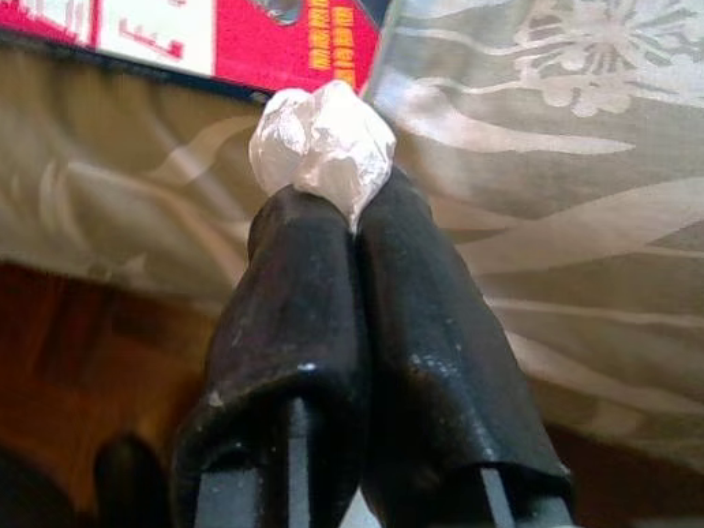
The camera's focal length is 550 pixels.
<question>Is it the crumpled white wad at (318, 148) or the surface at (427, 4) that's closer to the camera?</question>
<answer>crumpled white wad at (318, 148)</answer>
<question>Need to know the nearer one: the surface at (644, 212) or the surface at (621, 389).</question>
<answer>surface at (644, 212)</answer>
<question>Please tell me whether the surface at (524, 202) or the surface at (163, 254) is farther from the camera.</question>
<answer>surface at (163, 254)</answer>
